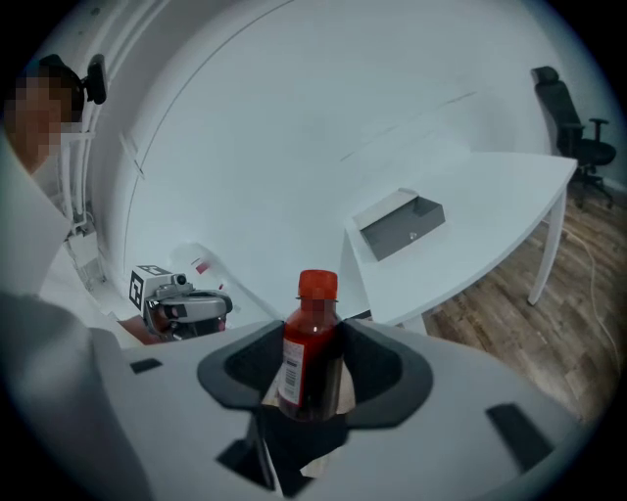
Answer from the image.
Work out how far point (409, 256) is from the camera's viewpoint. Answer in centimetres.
34.5 cm

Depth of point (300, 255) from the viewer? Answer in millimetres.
854 mm

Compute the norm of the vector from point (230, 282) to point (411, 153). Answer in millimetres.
1364 mm

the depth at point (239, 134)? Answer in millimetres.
577 mm

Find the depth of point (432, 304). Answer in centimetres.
23.1 cm

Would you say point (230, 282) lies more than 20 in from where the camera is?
yes

